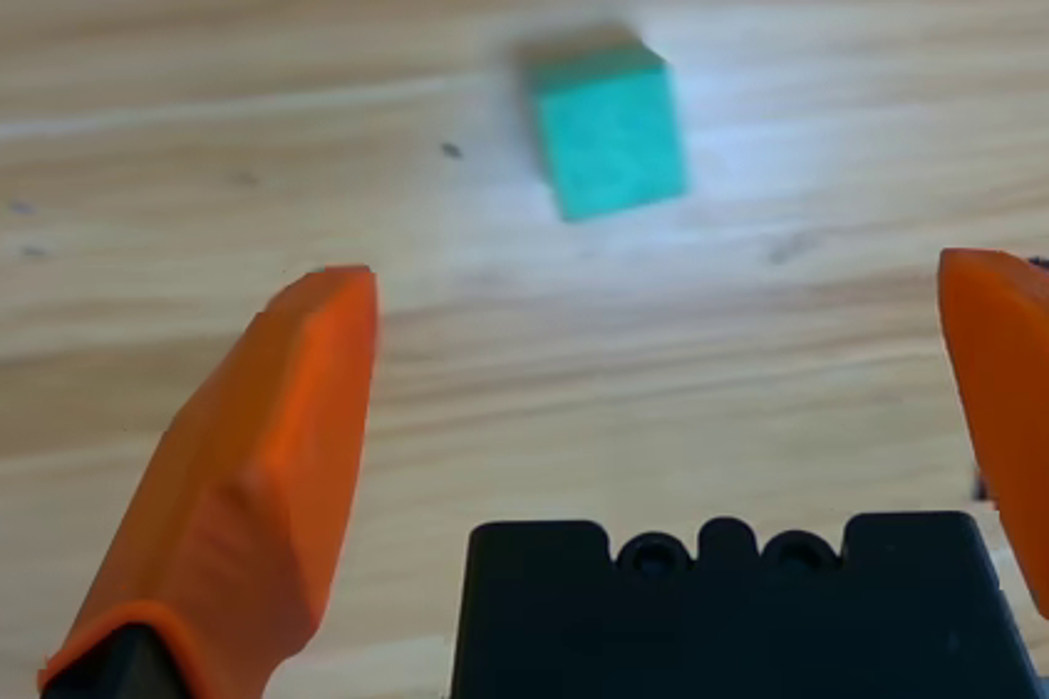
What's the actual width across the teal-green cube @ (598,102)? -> Approximately 3.9 centimetres.
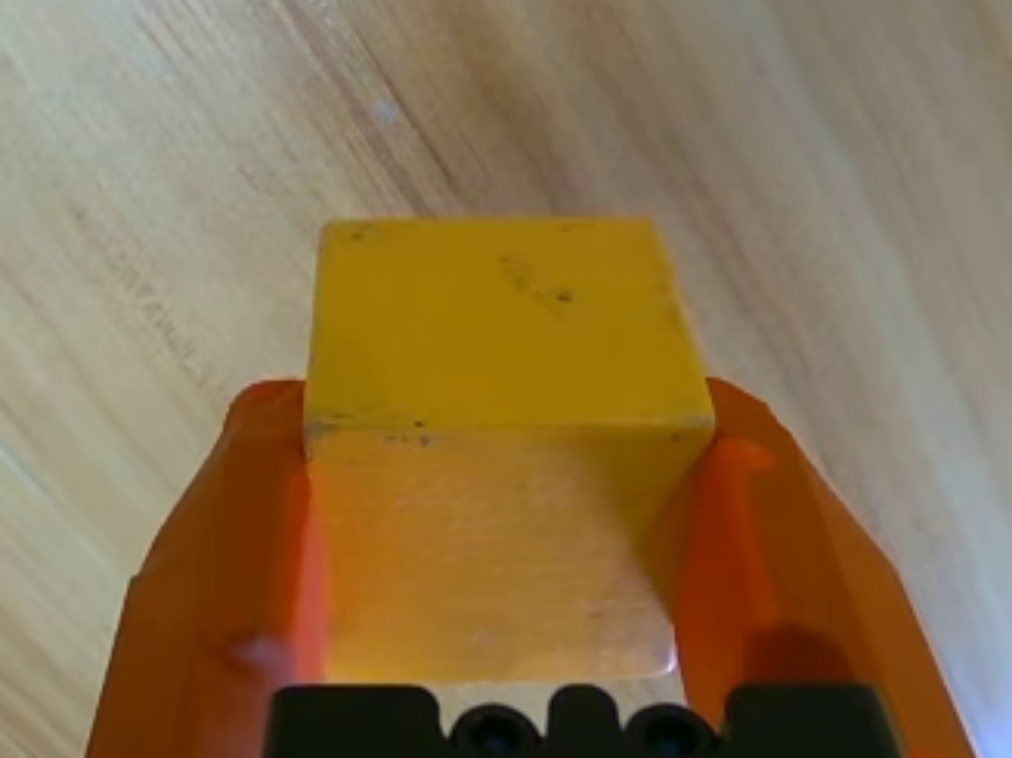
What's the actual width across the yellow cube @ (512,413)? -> Approximately 3.9 centimetres.
